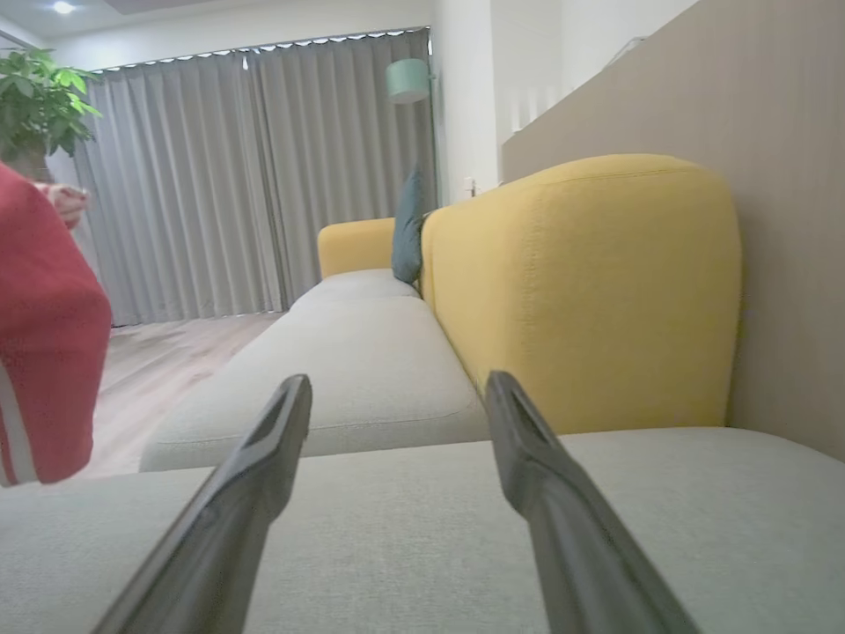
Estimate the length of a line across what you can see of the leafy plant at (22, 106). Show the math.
True size ≈ 63.9 cm
Endpoints: (17, 48), (26, 153)
Size in pixels = √((26 - 17)² + (153 - 48)²) = 105 px
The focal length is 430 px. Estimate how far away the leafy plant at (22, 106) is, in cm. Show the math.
Depth = focal length · true size / size in pixels = 430 · 63.9 / 105 = 261.7 cm
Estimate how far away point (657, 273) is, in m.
0.536
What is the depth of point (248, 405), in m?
0.711
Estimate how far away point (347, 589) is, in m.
0.288
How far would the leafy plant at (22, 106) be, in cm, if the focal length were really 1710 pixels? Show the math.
Depth = focal length · true size / size in pixels = 1710 · 63.9 / 105 = 1040.7 cm
